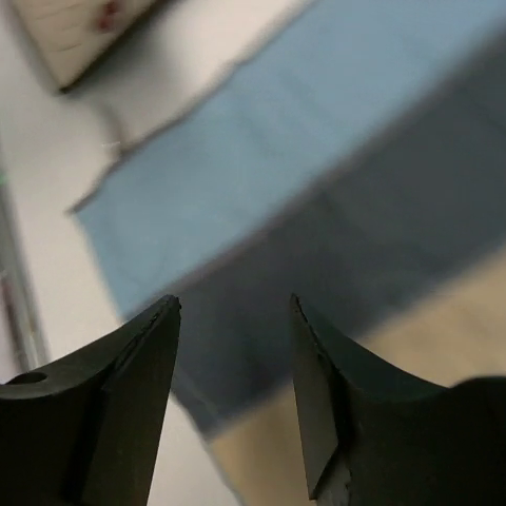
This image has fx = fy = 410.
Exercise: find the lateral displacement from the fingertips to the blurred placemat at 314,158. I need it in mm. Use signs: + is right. +51
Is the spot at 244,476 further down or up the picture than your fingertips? down
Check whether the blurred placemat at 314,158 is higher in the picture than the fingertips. yes
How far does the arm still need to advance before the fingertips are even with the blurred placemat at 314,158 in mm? 164
